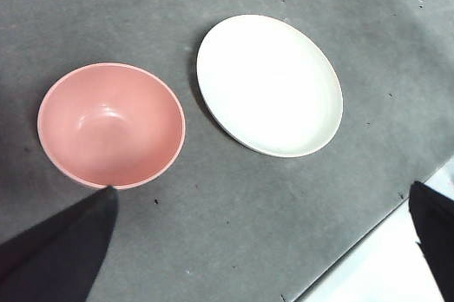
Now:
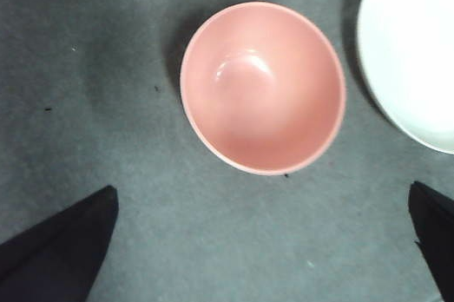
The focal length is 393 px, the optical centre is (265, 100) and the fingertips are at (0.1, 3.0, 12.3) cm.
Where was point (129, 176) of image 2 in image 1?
[7, 225]
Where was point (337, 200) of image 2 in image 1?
[206, 215]
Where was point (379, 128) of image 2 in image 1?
[235, 151]
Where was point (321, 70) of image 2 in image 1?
[166, 110]
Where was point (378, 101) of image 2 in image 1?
[228, 131]
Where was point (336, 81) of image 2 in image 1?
[178, 114]
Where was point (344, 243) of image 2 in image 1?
[218, 249]
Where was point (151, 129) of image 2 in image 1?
[24, 183]
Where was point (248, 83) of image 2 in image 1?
[107, 130]
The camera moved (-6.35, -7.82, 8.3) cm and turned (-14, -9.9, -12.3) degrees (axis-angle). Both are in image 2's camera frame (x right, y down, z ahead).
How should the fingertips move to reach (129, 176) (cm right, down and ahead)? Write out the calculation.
In image 1: (7, 225)
Lens distortion: small
Without the rotation = (7, 225) rotated by (14, 9.9, 12.3) degrees = (92, 75)
Parallax in y = 75 − 176 = -101 px
Pixels from centre = 75 − 100 = -25 px
Depth = (focal length × move down − pixels from centre × move ahead) ÷ parallax = (393 × (-7.82) − (-25) × 8.3) ÷ (-101) = (-3073.26 − (-207.5)) ÷ (-101) = -2865.76 ÷ (-101) = 28.4 cm
Right of the camera = (x − centre x) × depth ÷ focal length = (129 − 265) × 28.4 ÷ 393 = -9.8 cm
Down from the camera = (y − centre y) × depth ÷ focal length = (176 − 100) × 28.4 ÷ 393 = 5.5 cm
From the fingertips = (right, down, depth) − fingertips = (-9.8, 5.5, 28.4) − (0.1, 3.0, 12.3) = (-9.9, 2.5, 16.1) cm
Would closing now pinch that exact spot? no
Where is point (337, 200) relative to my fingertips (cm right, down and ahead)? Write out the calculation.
In image 1: (206, 215)
Lens distortion: small
Without the rotation = (206, 215) rotated by (14, 9.9, 12.3) degrees = (263, 108)
Parallax in y = 108 − 200 = -92 px
Pixels from centre = 108 − 100 = 8 px
Depth = (focal length × move down − pixels from centre × move ahead) ÷ parallax = (393 × (-7.82) − 8 × 8.3) ÷ (-92) = (-3073.26 − 66.4) ÷ (-92) = -3139.66 ÷ (-92) = 34.1 cm
Right of the camera = (x − centre x) × depth ÷ focal length = (337 − 265) × 34.1 ÷ 393 = 6.2 cm
Down from the camera = (y − centre y) × depth ÷ focal length = (200 − 100) × 34.1 ÷ 393 = 8.7 cm
From the fingertips = (right, down, depth) − fingertips = (6.2, 8.7, 34.1) − (0.1, 3.0, 12.3) = (6.1, 5.7, 21.8) cm
Would closing now pinch that exact spot? no
